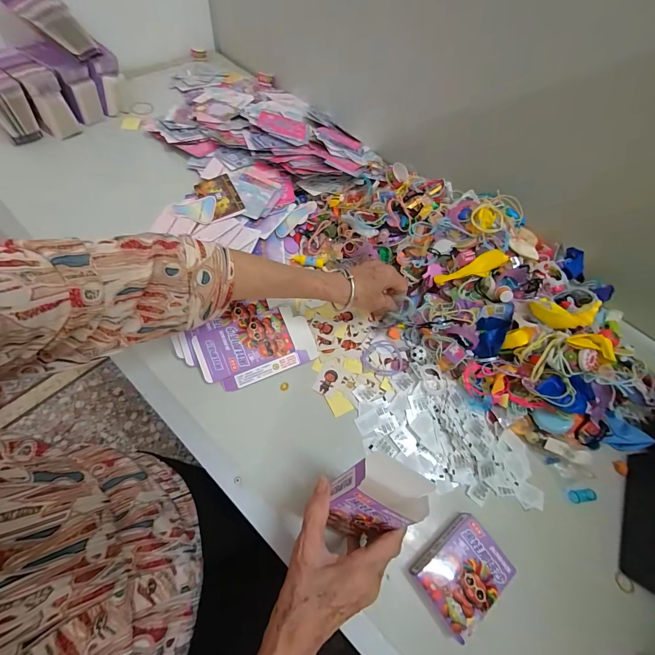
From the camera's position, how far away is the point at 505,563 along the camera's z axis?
328mm

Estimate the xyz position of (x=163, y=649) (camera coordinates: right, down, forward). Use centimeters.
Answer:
(-15.8, 31.0, 30.2)

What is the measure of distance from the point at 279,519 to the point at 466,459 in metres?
0.234

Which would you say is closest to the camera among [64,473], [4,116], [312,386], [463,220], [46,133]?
[64,473]

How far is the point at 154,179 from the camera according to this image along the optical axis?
0.721 metres

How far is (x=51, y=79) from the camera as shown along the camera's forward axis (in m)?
0.520

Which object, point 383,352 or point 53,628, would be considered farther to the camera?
point 383,352

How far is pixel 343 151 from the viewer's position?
22.35 inches

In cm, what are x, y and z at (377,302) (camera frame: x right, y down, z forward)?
(6.3, -3.1, 40.1)

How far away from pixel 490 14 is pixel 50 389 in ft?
4.368

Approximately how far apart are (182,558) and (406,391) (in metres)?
0.325

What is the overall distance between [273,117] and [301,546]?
688mm

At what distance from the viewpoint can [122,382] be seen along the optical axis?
993 mm

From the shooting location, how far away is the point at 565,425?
38.9cm

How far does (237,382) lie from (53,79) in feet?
1.972

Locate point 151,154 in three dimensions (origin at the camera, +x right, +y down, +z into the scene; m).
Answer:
(-0.376, -0.368, 0.669)

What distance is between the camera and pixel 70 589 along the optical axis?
0.225 meters

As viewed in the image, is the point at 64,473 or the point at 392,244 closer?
the point at 64,473

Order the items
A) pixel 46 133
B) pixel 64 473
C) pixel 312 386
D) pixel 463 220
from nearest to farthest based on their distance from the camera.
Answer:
pixel 64 473 < pixel 312 386 < pixel 463 220 < pixel 46 133

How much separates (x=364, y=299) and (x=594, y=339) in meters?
0.292

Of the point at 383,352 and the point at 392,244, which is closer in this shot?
the point at 383,352

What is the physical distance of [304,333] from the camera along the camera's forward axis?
17.36 inches

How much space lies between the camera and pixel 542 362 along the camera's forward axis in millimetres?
397
